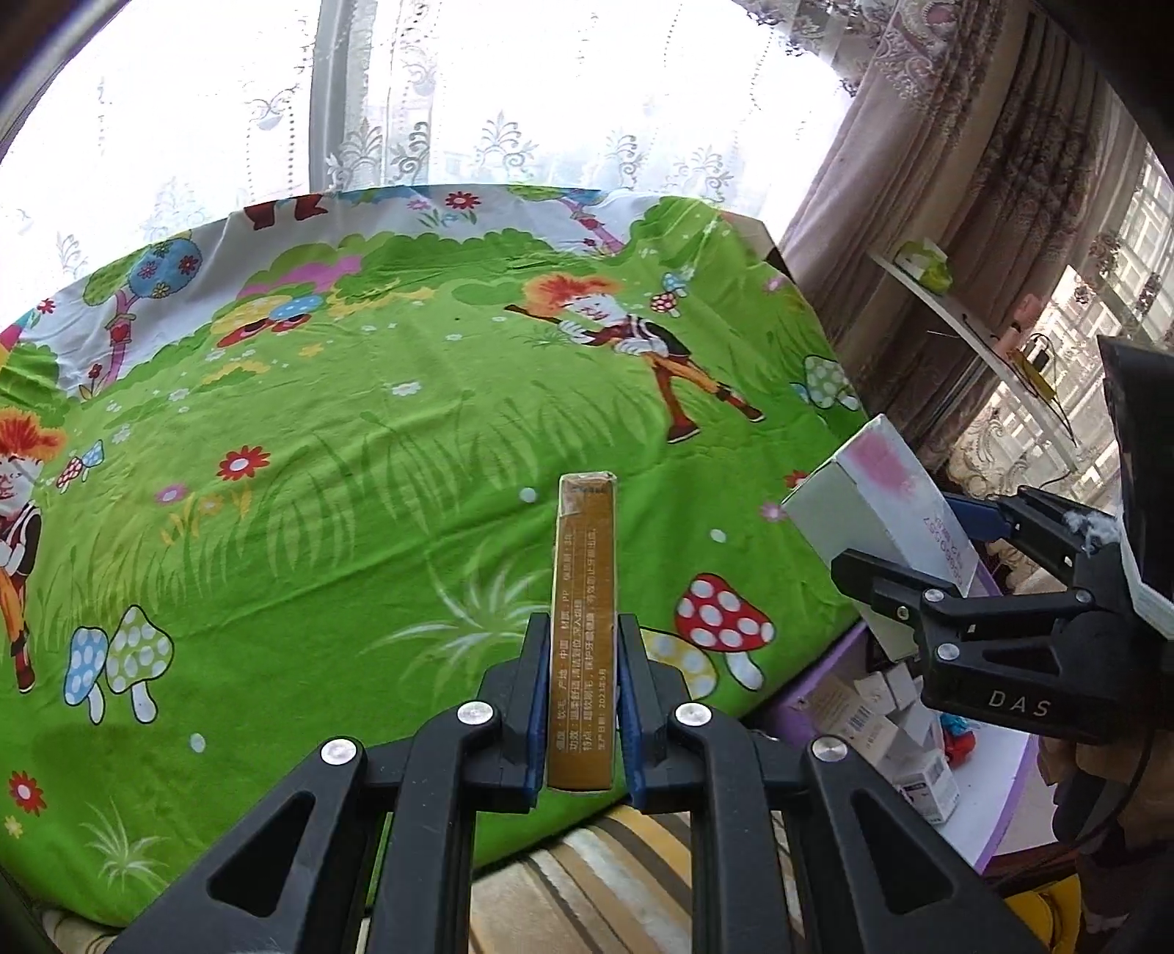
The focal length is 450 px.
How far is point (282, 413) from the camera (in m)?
0.263
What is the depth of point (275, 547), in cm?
20.8
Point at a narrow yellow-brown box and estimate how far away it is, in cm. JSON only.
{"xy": [585, 624], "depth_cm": 10.1}
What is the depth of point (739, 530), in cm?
28.3
